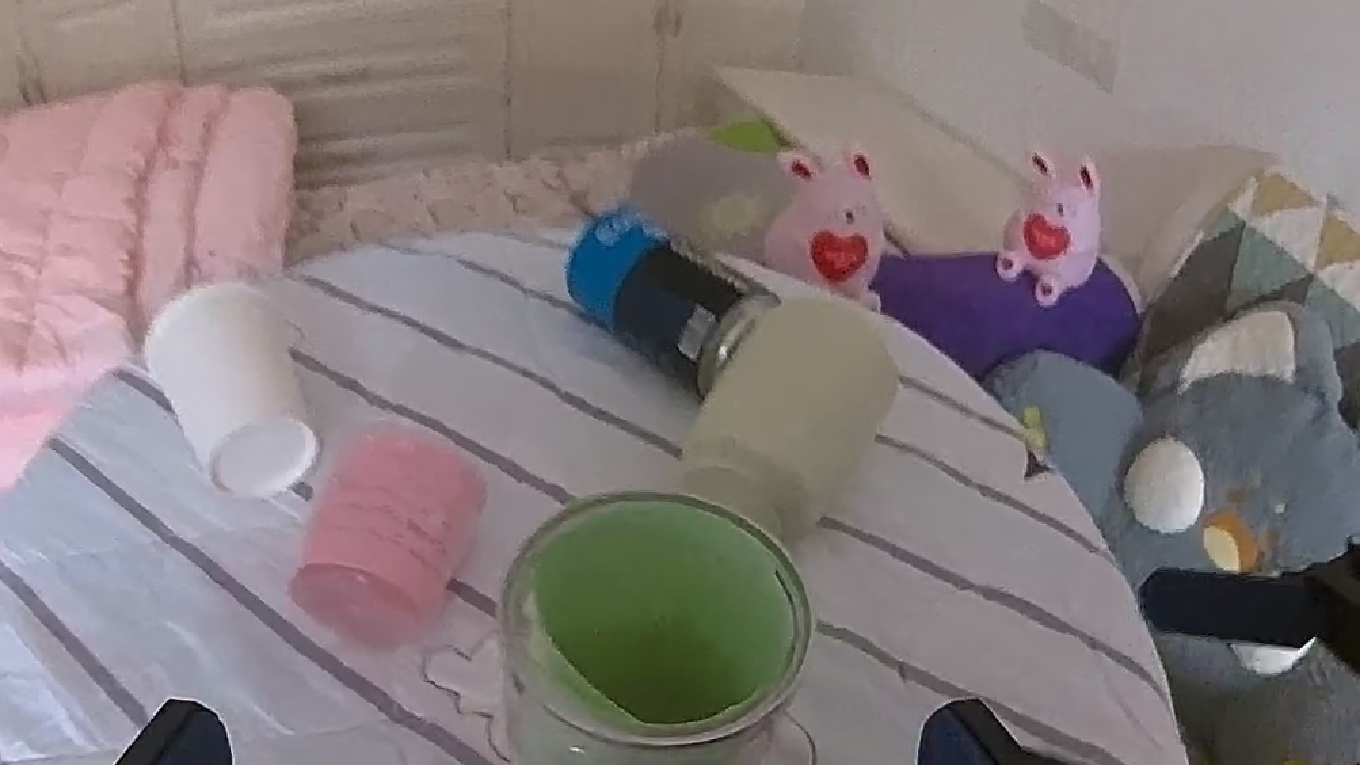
### Tell me the distance from the viewpoint to the pink cup at (402, 495). Answer in cm.
roughly 29.9 centimeters

### Teleop here, how wide is the pink cup at (402, 495) so I can set the jaws? Answer in cm.
roughly 5.8 centimeters

### Please tell me how long the pink cup at (402, 495) is. Answer in cm.
roughly 8.1 centimeters

### Which one is more in the foreground, the blue-capped bottle or the white paper cup at (221, 342)?
the white paper cup

